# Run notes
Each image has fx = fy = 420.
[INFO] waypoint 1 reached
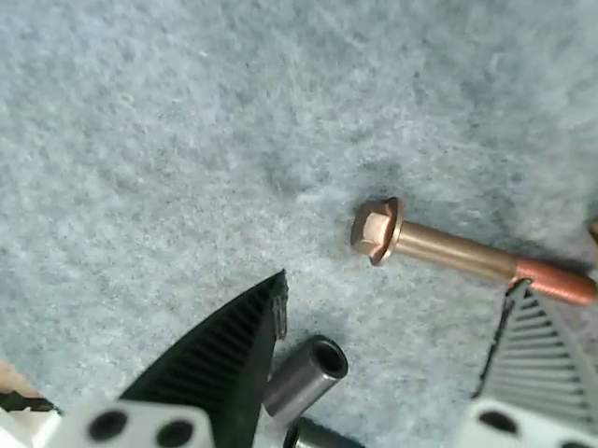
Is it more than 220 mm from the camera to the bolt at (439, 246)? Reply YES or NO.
NO.
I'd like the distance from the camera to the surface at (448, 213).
127 mm.
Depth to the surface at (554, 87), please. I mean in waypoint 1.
107 mm.
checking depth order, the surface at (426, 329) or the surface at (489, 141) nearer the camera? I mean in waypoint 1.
The surface at (489, 141).
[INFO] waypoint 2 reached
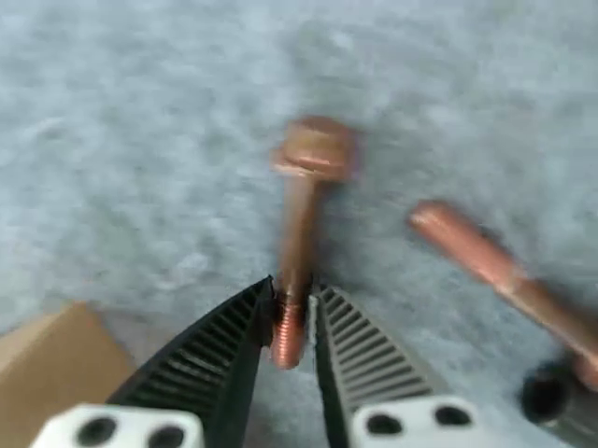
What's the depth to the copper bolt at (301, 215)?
110 mm.
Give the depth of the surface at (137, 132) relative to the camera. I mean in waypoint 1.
128 mm.
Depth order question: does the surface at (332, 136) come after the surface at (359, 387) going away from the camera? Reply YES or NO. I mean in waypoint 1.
NO.
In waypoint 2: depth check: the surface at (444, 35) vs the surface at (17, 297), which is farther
The surface at (17, 297).
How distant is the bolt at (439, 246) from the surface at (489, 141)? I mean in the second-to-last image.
33 mm.
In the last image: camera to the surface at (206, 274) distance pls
123 mm.
